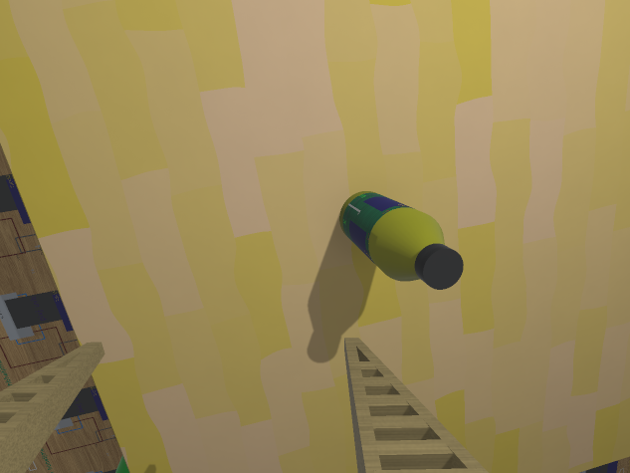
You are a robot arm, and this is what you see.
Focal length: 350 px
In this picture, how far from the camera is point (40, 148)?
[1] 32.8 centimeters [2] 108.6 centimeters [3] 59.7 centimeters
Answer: [1] 32.8 centimeters
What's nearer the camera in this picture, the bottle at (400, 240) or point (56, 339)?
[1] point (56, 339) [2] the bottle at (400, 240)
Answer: [2] the bottle at (400, 240)
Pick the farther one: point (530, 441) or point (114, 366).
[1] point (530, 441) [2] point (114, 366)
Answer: [1] point (530, 441)
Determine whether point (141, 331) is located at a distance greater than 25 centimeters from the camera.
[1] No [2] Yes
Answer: [2] Yes
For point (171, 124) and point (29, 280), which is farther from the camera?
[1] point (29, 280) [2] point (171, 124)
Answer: [1] point (29, 280)
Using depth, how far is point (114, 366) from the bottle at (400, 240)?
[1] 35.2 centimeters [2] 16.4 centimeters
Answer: [1] 35.2 centimeters
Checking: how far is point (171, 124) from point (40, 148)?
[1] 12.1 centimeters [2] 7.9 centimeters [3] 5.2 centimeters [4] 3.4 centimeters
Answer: [1] 12.1 centimeters
